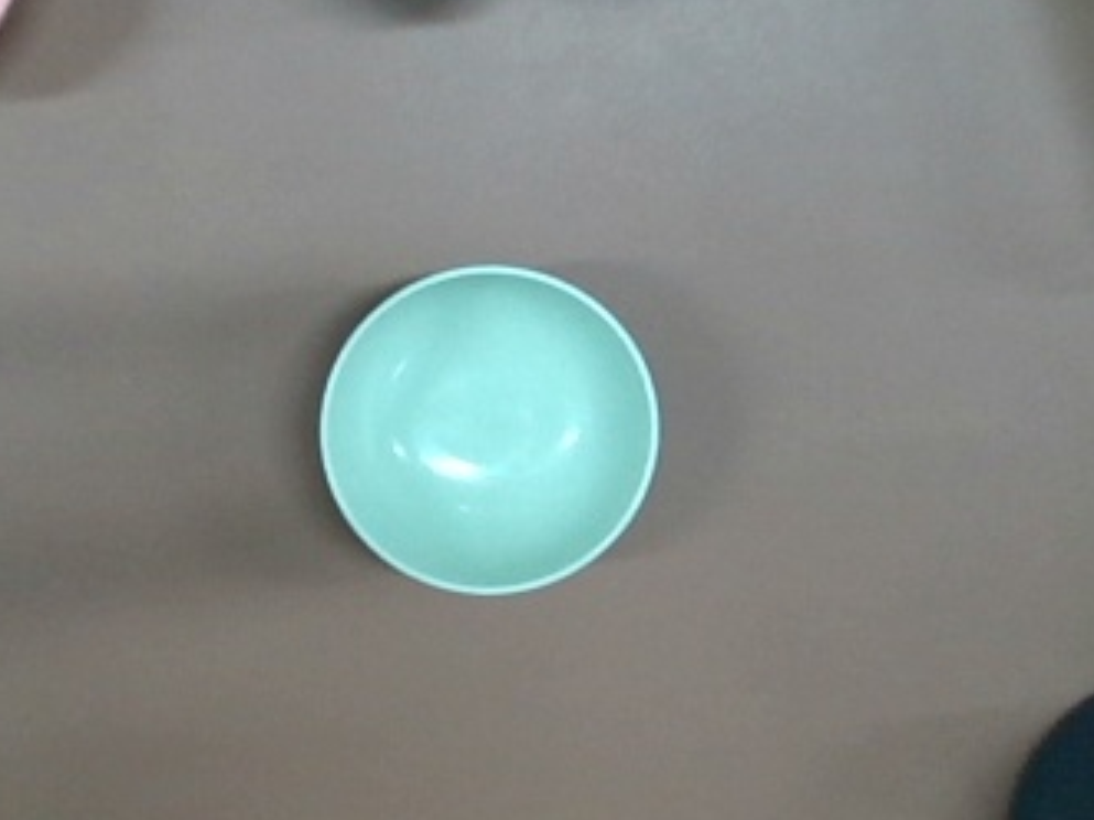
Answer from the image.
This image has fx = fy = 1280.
the green bowl located at (494, 405) width estimate (m) = 0.139
